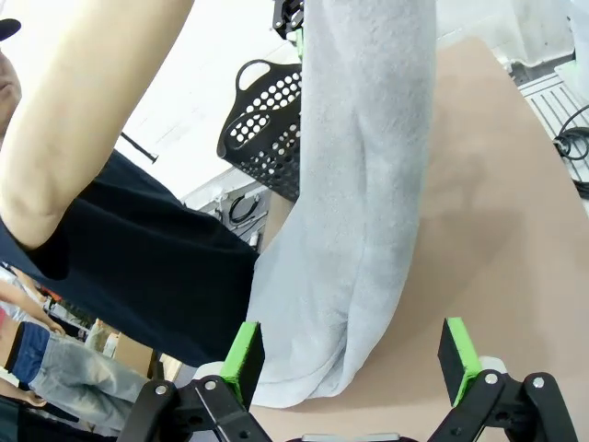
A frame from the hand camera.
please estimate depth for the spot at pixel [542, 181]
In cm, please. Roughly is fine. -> 37 cm
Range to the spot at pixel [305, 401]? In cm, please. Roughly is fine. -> 44 cm
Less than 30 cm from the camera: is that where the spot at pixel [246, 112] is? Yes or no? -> no
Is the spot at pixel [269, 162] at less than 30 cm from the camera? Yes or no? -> no
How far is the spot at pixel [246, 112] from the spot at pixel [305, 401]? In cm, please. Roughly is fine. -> 58 cm
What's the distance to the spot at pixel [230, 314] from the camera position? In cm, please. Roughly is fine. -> 66 cm
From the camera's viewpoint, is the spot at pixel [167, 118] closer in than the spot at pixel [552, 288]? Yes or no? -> no
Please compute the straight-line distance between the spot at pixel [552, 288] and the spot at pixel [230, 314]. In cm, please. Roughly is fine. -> 58 cm
